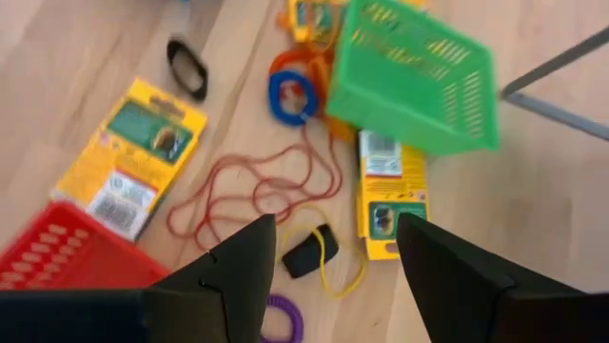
Estimate how far point (40, 207) lies from point (80, 262) in the physical scene.
Answer:
Roughly 5.3 centimetres.
In this picture, how far from the camera is point (245, 150)?
Answer:
About 27.5 centimetres.
What's the depth of point (80, 262) in this frame?
Answer:
22.9 centimetres or so.
